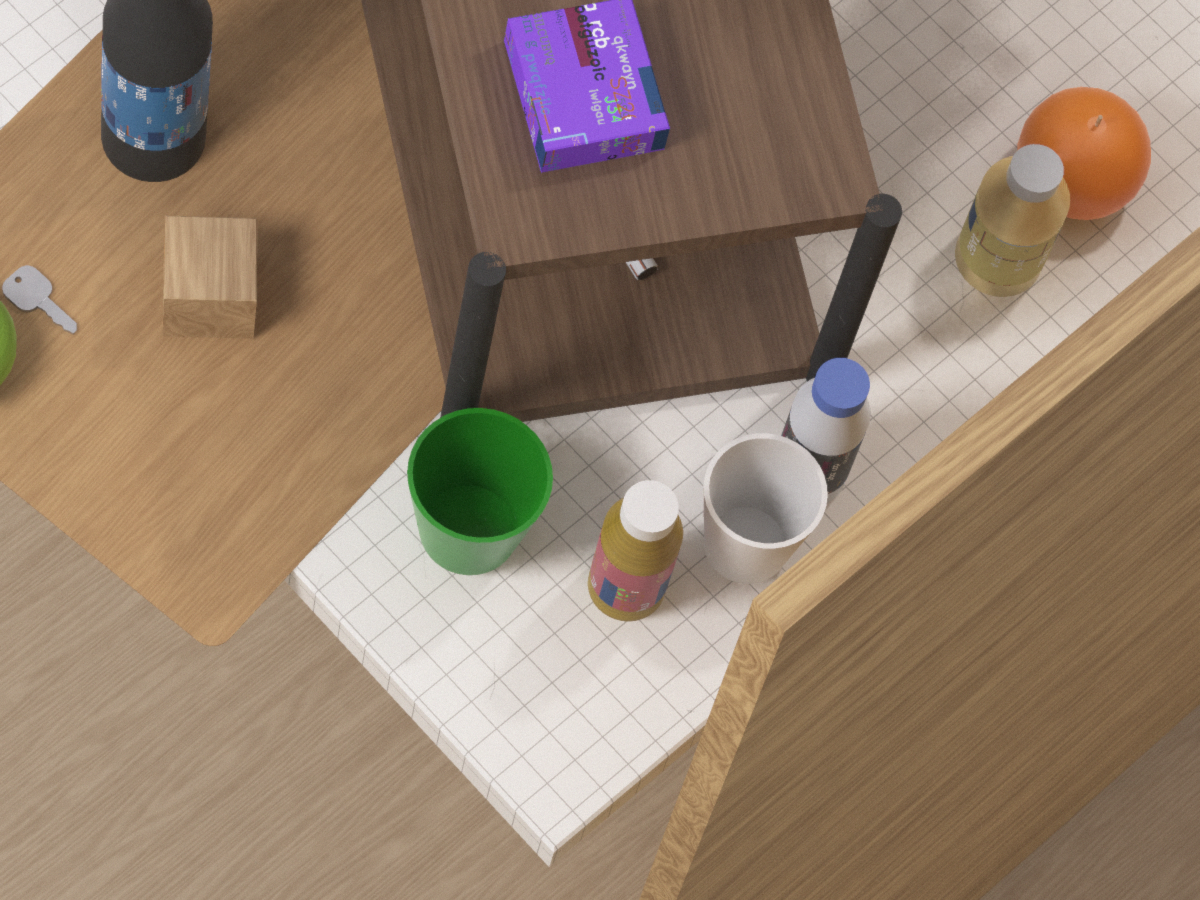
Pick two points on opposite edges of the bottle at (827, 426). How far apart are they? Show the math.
Physical size ~ 4.3 cm
Opposite edges: (790, 411), (862, 440)
Apparent size = sqrt((862 - 790)**2 + (440 - 411)**2) = 78 px
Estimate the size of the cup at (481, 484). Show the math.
Physical size ~ 8.8 cm
Opposite edges: (465, 409), (500, 565)
Apparent size = sqrt((500 - 465)**2 + (565 - 409)**2) = 160 px
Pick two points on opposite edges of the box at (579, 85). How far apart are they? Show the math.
Physical size ~ 7.1 cm
Opposite edges: (522, 102), (651, 65)
Apparent size = sqrt((651 - 522)**2 + (102 - 65)**2) = 134 px
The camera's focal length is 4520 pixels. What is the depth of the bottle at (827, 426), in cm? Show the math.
Distance = focal length * physical size / apparent size = 4520 * 4.3 / 78 = 249.2 cm
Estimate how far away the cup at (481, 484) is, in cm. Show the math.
Distance = focal length * physical size / apparent size = 4520 * 8.8 / 160 = 248.6 cm
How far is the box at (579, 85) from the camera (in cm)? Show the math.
Distance = focal length * physical size / apparent size = 4520 * 7.1 / 134 = 239.5 cm
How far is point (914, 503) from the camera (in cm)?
198.2
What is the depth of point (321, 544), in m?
2.50
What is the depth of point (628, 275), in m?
2.57
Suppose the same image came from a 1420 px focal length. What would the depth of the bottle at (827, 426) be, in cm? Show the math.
Distance = focal length * physical size / apparent size = 1420 * 4.3 / 78 = 78.3 cm
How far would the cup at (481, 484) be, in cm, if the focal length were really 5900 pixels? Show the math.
Distance = focal length * physical size / apparent size = 5900 * 8.8 / 160 = 324.5 cm
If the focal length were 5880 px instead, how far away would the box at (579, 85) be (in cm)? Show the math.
Distance = focal length * physical size / apparent size = 5880 * 7.1 / 134 = 311.6 cm
